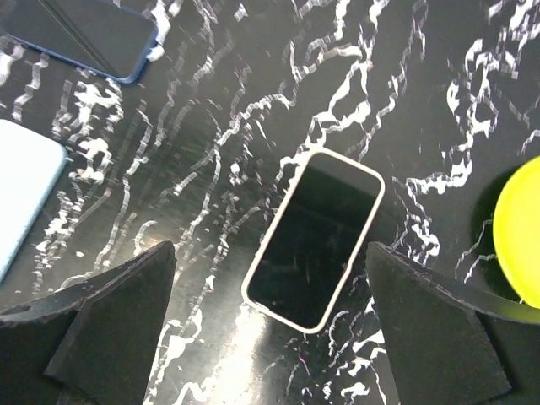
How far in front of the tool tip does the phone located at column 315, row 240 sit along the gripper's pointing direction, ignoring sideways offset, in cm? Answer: ~8.0 centimeters
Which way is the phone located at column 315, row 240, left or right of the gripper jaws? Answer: right
